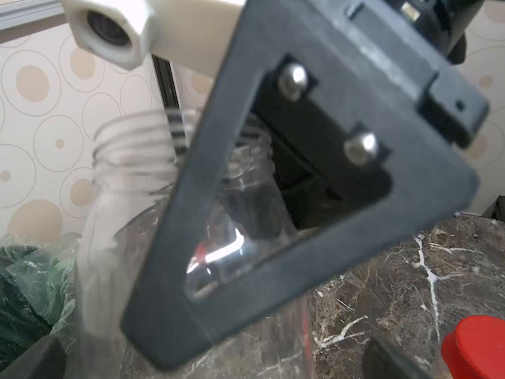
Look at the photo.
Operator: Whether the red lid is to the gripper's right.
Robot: yep
